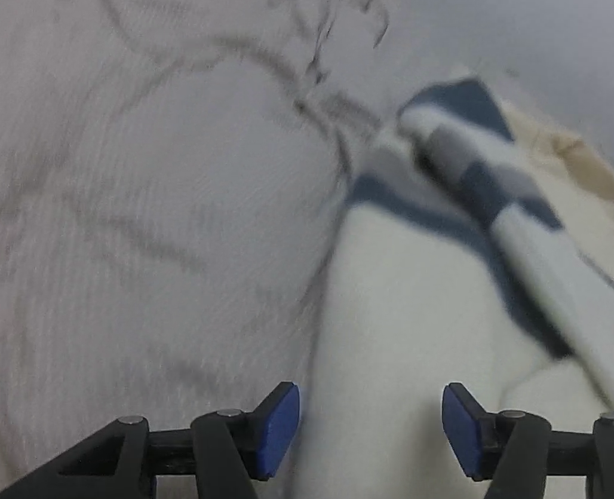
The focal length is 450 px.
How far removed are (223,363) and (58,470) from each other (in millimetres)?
143

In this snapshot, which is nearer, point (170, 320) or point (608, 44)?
point (170, 320)

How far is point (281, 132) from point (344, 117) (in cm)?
6.0

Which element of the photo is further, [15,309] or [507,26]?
[507,26]

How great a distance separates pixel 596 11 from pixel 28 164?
1.28 m

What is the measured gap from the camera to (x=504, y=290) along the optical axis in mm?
270

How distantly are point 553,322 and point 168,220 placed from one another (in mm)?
256

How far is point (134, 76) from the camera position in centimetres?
31.4

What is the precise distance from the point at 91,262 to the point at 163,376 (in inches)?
2.95

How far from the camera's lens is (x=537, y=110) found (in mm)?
641

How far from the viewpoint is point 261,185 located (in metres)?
0.30

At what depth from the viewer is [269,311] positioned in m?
0.24

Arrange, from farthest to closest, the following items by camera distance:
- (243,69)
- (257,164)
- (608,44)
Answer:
1. (608,44)
2. (243,69)
3. (257,164)

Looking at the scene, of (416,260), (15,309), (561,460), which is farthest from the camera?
(416,260)

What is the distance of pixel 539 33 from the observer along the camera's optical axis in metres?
1.02

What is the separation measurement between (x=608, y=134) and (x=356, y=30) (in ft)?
3.18

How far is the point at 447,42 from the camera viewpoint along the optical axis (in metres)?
0.63

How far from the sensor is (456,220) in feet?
0.93

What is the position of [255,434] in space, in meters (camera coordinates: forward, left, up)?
(0.102, 0.013, -0.044)

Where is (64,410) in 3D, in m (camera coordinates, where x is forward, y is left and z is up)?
(0.166, 0.108, -0.066)

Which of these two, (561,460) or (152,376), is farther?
(152,376)

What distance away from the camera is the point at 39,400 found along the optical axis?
0.16 meters

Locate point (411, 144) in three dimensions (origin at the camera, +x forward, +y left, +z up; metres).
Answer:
(0.316, -0.074, 0.077)
